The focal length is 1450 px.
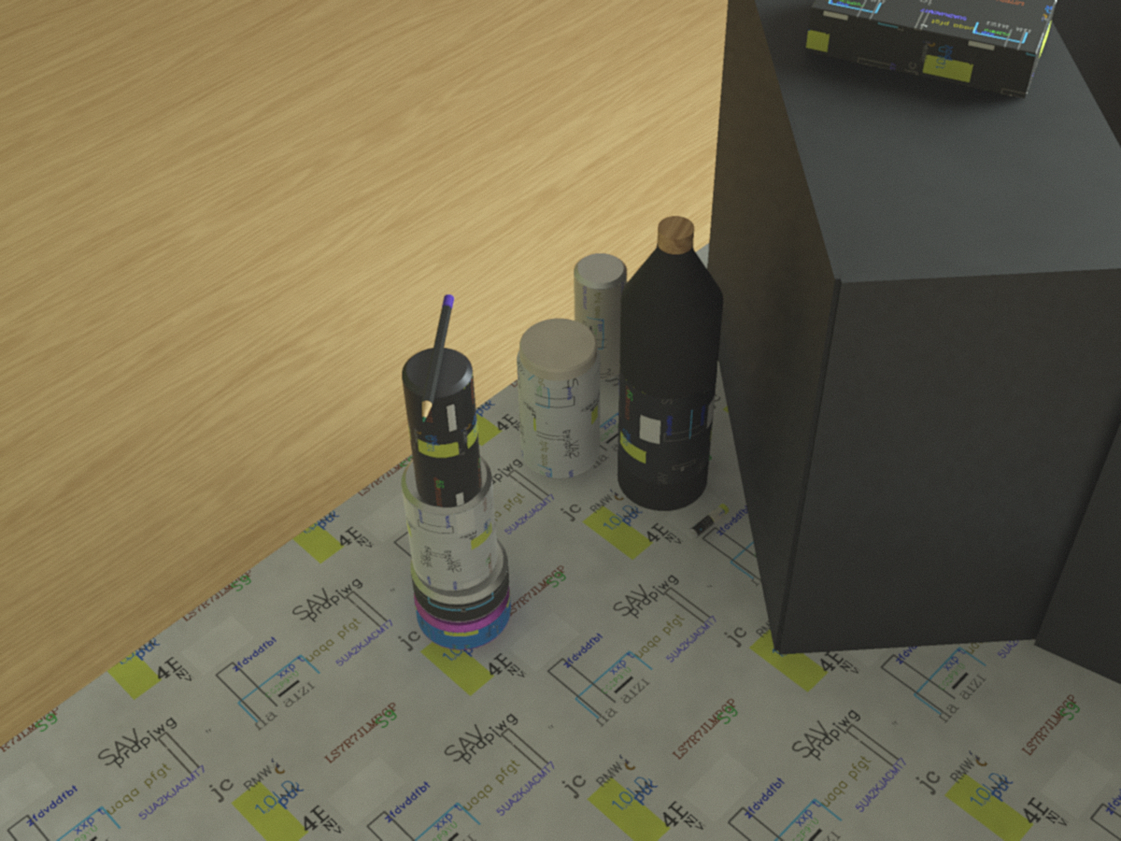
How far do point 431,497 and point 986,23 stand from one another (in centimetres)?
55.8

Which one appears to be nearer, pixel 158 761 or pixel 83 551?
pixel 158 761

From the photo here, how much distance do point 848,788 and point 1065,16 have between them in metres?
0.77

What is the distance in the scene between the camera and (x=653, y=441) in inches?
51.68

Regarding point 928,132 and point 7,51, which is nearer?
point 928,132

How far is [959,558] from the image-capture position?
1182 mm

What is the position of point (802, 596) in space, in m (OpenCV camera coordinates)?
(0.202, 0.147, 1.207)

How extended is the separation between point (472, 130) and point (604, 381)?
1855 mm

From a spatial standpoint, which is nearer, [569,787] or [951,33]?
[951,33]

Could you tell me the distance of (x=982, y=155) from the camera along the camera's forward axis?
104.5cm

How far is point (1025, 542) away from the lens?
46.11 inches

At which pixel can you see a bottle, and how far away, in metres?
(668, 373), 1.246 metres

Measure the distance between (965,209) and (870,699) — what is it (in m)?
0.45

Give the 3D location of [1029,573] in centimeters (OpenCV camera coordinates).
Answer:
(39.0, 12.7, 120.3)

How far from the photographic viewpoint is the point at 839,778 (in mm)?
1185

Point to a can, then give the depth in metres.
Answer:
(451, 535), 1.175 metres

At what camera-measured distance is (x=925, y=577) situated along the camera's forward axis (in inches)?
47.14

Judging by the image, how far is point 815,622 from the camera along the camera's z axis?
48.67 inches

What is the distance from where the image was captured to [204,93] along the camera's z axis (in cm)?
335.0
